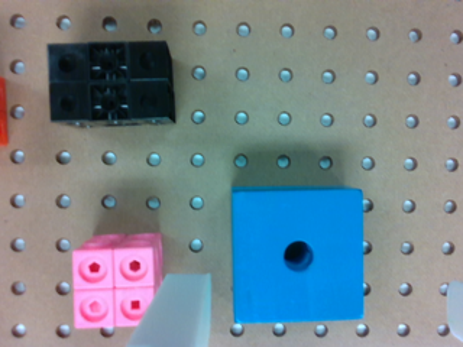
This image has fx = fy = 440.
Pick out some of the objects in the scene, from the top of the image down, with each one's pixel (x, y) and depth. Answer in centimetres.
black plastic cube block: [148, 60], 21.9 cm
black plastic cube block: [107, 61], 21.9 cm
black plastic cube block: [67, 62], 21.8 cm
black plastic cube block: [154, 101], 21.9 cm
black plastic cube block: [109, 101], 22.0 cm
black plastic cube block: [70, 104], 21.9 cm
red block: [3, 113], 24.9 cm
blue cube block: [298, 250], 25.5 cm
pink plastic cube block: [138, 259], 22.1 cm
pink plastic cube block: [91, 262], 22.0 cm
pink plastic cube block: [130, 305], 22.5 cm
pink plastic cube block: [93, 308], 22.6 cm

